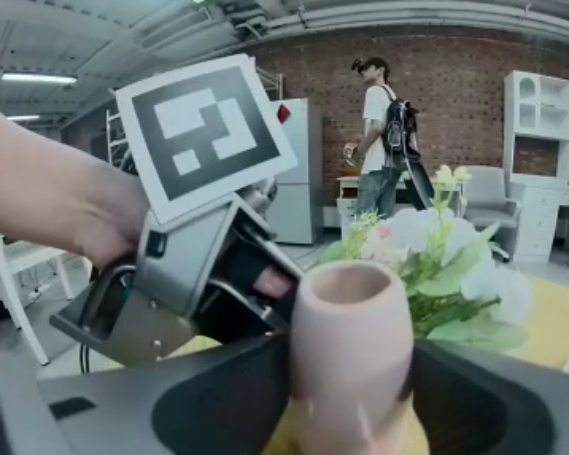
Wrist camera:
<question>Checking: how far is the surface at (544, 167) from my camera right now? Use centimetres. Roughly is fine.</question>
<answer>158 centimetres.</answer>
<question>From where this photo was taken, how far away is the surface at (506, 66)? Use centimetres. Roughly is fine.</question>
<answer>155 centimetres.</answer>
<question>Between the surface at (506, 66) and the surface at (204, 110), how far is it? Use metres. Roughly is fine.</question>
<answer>3.21 metres.</answer>
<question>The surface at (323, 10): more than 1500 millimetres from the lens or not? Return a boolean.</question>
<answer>True</answer>
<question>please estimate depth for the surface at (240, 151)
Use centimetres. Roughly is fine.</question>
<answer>11 centimetres.</answer>
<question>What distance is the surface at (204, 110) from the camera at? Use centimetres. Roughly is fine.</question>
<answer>11 centimetres.</answer>
